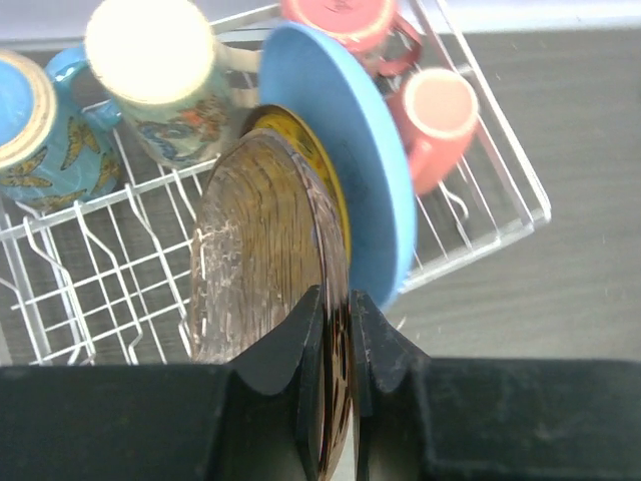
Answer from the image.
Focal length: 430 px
Out of the blue plate seen at (370, 170) and the point at (514, 72), which one is the farther away?

the point at (514, 72)

closer to camera: the rack seen at (70, 291) or the cream mug seen at (159, 70)?

the cream mug

Can you see whether the point at (289, 365) or the point at (150, 307) is farther from the camera?

the point at (150, 307)

Give the depth of the point at (346, 166) relative to the camera.

26.7 cm

What's the camera depth reading for the point at (613, 49)?

51.4 cm

